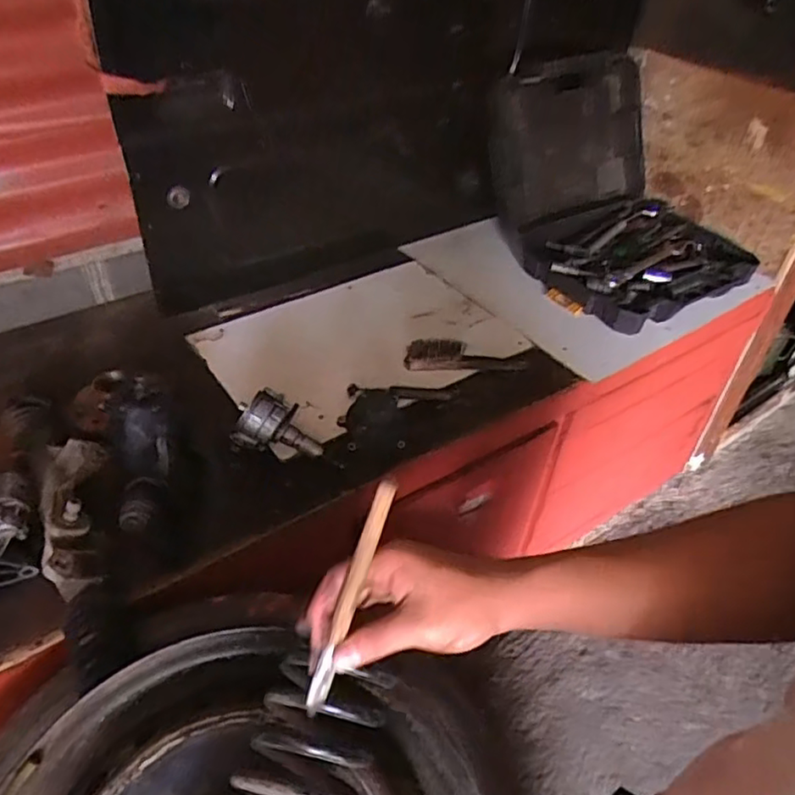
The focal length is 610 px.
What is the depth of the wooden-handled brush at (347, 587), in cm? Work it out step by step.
Edges: (388, 480), (310, 715)
Actual span parallel to the image plane ≈ 15.2 cm
Apparent span = √((388 − 310)² + (715 − 480)²) = 248 px
Depth = focal length × actual span ÷ apparent span = 610 × 15.2 ÷ 248 = 37.4 cm
